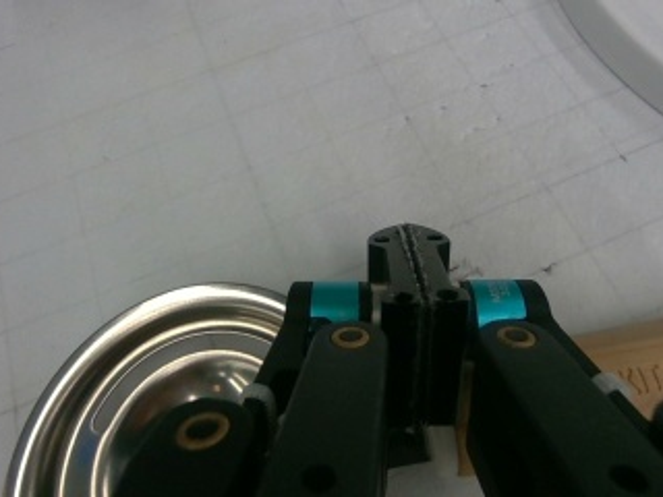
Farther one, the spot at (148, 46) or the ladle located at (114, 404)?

The more distant is the spot at (148, 46).

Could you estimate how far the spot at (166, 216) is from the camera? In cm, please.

Its depth is about 12.5 centimeters.

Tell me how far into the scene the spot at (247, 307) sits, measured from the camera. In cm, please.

Estimated at 9.5 centimeters.

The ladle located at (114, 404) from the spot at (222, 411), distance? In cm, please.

About 5.3 centimeters.

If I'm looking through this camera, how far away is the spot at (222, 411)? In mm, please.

Roughly 56 millimeters from the viewpoint.

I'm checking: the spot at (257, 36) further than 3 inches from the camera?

Yes.

